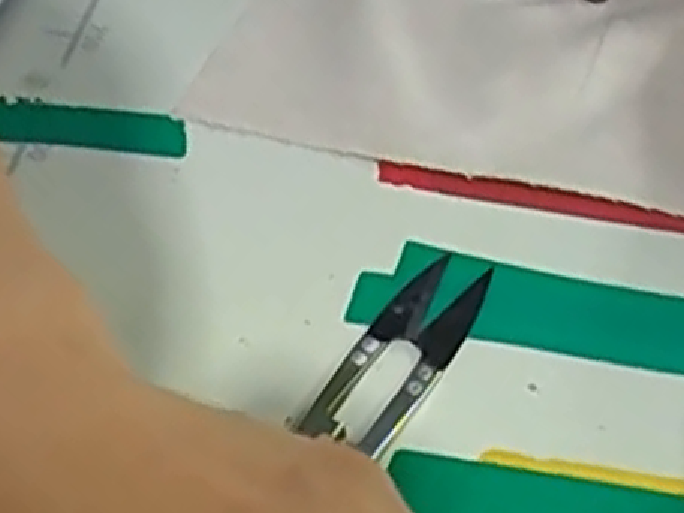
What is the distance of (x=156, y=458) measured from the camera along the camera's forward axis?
0.180m

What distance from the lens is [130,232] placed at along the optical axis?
30.6cm

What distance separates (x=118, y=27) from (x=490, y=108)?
12.5 centimetres

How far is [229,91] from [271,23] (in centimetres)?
3.6

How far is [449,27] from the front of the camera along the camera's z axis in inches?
13.98

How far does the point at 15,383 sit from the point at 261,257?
4.48 inches

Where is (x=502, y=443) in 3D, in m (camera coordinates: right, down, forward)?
(0.038, 0.045, 0.255)

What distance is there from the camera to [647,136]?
319mm

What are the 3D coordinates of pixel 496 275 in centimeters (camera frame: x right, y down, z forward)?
(4.2, 0.5, 28.8)

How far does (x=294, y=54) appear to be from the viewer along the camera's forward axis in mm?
347

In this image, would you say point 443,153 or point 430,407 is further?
point 443,153

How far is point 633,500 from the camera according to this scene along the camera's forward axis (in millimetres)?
248

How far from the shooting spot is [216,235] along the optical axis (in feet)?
0.991

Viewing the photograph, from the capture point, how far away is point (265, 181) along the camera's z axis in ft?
1.031

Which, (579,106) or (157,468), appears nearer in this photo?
(157,468)

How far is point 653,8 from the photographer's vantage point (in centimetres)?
35.4

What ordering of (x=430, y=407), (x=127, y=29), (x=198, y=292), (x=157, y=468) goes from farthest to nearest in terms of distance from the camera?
(x=127, y=29) → (x=198, y=292) → (x=430, y=407) → (x=157, y=468)

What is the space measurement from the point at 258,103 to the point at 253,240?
52mm

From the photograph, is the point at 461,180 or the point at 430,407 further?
the point at 461,180

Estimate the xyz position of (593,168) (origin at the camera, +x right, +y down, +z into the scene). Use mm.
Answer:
(73, -26, 306)

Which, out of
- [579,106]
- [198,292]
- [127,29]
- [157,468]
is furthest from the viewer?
[127,29]

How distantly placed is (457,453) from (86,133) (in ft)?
0.497

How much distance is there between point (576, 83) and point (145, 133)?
0.436ft
